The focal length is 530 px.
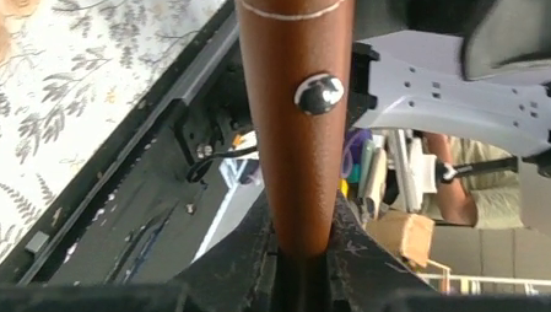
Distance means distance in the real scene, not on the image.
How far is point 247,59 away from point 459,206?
169.9cm

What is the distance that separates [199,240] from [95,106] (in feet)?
0.573

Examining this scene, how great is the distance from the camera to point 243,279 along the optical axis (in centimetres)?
8.3

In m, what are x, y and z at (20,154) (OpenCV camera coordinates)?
(-0.151, -0.001, 0.322)

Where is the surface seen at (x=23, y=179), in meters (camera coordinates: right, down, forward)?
(-0.149, 0.014, 0.325)

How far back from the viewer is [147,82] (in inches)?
17.18

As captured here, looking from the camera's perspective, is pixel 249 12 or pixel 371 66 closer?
pixel 249 12

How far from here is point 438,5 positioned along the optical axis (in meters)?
0.219

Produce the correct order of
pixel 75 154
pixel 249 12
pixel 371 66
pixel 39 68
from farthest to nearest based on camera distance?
pixel 371 66 > pixel 75 154 > pixel 39 68 > pixel 249 12

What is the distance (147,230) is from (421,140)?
4.223 ft

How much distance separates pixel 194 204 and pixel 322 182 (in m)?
0.417

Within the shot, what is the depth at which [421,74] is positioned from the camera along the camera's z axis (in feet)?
1.595

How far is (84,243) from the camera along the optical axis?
370 millimetres

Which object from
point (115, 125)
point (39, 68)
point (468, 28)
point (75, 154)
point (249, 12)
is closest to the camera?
point (249, 12)

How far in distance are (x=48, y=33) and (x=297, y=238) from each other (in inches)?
11.94

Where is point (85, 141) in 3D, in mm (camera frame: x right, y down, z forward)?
(-130, -10, 373)

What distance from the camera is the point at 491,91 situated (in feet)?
1.611

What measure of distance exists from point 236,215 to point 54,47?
0.277 m

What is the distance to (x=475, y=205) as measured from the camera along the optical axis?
1634 millimetres

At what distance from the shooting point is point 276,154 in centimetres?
8.1

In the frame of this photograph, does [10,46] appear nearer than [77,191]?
Yes

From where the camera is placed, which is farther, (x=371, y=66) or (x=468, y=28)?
(x=371, y=66)

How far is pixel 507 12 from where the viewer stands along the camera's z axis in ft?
0.480
